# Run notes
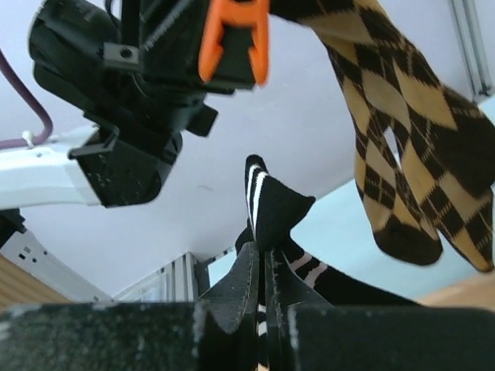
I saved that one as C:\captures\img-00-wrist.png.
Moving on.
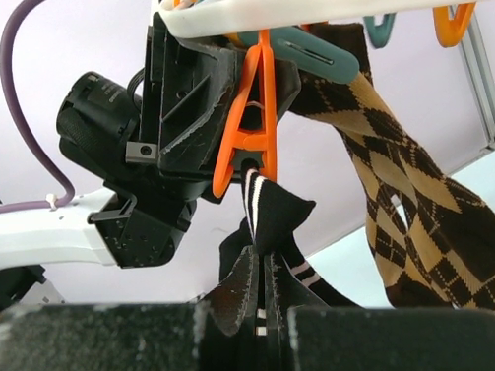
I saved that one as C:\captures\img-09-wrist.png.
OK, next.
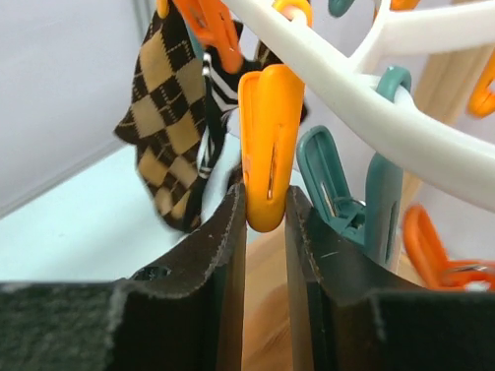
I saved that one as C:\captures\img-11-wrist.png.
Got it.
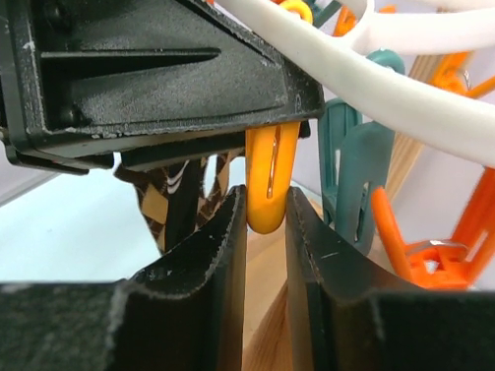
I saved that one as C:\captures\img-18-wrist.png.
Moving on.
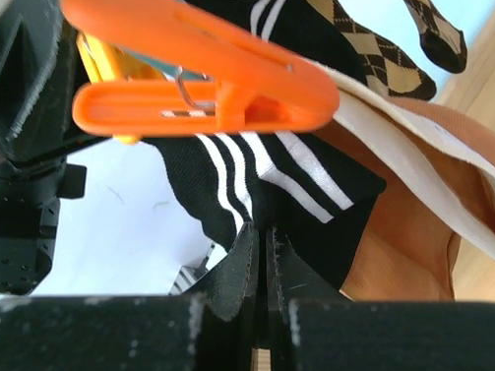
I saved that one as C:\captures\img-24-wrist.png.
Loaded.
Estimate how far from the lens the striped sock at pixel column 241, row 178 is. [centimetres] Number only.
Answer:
15.1
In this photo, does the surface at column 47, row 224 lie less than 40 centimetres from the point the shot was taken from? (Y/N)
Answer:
Y
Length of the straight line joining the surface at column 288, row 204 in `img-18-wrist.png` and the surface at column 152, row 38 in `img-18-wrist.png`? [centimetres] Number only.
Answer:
7.5
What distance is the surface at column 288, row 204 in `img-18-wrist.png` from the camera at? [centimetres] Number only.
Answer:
14.1
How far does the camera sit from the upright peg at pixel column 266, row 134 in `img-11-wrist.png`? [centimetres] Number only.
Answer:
13.2
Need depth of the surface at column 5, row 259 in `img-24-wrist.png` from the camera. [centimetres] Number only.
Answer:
27.9
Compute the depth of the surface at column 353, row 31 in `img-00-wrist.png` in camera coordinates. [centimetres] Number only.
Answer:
13.5
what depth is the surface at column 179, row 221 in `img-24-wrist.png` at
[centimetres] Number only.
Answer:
85.2
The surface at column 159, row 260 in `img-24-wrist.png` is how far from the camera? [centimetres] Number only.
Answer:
85.0
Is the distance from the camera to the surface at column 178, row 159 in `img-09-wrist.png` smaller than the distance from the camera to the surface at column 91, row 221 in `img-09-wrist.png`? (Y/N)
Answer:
Y
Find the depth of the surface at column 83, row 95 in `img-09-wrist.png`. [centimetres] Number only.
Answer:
27.0
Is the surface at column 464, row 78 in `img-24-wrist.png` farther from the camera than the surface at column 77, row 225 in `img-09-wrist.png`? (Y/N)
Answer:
Y
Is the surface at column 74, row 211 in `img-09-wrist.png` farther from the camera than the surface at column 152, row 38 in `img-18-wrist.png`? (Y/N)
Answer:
Y
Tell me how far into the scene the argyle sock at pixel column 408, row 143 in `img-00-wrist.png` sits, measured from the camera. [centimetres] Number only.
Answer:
18.4
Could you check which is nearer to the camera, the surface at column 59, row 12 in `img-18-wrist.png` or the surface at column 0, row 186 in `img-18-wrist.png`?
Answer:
surface at column 59, row 12 in `img-18-wrist.png`
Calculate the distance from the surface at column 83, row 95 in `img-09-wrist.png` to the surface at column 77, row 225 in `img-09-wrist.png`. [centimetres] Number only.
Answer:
12.6
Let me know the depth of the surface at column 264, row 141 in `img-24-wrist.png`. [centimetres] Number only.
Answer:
14.4
